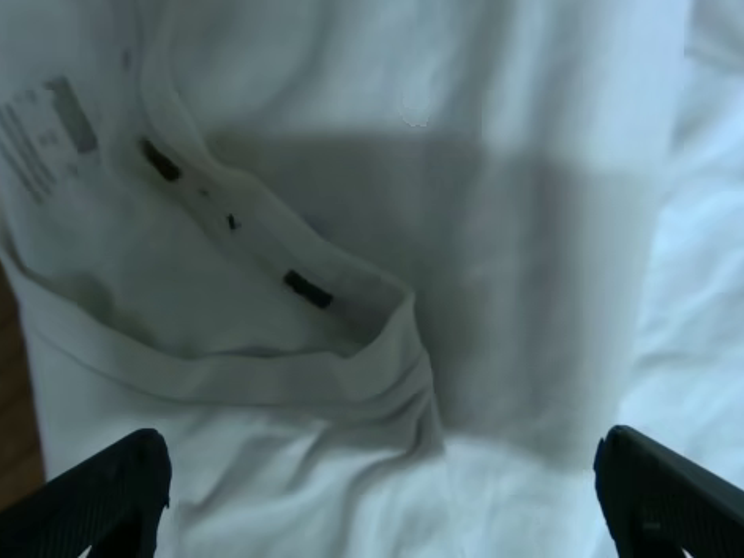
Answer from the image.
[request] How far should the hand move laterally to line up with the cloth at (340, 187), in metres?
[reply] Maybe 0.012 m to the left.
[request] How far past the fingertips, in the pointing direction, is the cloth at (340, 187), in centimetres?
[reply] About 7.2 cm.
